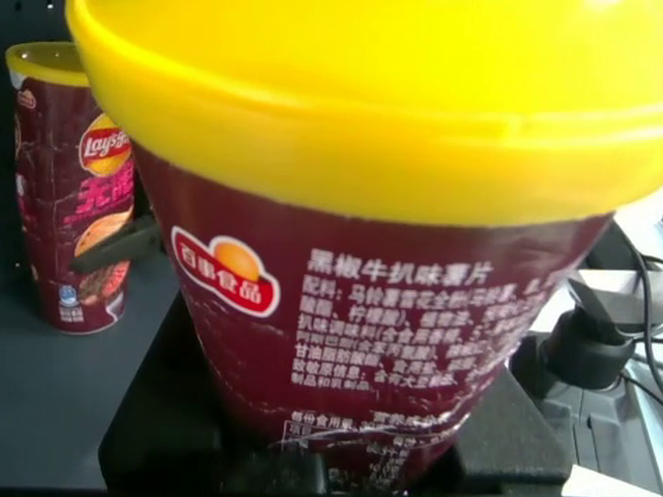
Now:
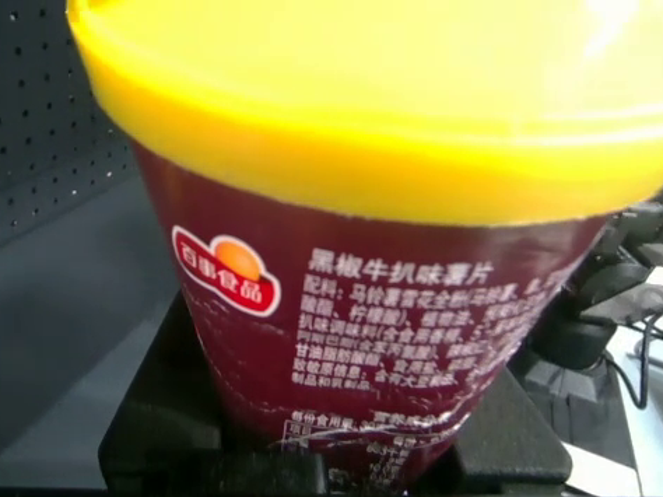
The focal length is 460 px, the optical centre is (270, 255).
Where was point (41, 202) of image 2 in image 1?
hidden
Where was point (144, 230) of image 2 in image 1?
[151, 261]
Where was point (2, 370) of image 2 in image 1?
[15, 431]
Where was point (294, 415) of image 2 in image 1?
on the gripper
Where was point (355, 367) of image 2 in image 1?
on the gripper
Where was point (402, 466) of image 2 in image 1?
on the gripper
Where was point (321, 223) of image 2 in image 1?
on the gripper
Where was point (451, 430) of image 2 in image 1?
on the gripper
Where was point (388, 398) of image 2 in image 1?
on the gripper
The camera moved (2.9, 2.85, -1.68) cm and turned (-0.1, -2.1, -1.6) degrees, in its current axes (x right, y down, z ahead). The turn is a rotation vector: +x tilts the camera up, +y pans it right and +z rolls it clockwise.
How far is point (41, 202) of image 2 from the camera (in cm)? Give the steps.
In image 1: hidden, so can't triangulate
Estimated depth ≈ 41.3 cm
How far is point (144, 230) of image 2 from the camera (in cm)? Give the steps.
In image 1: (151, 261)
Lens distortion: small
Without the rotation = (151, 261) rotated by (0.1, 2.1, 1.6) degrees = (169, 257)
Parallax in y = 257 - 230 = 27 px
Pixels from centre = 257 - 255 = 2 px
Depth = (focal length · move down - pixels from centre · move ahead) / parallax = (460 · 2.85 - 2 · (-1.68)) / 27 = (1311 - (-3.36)) / 27 = 1314.36 / 27 = 48.7 cm
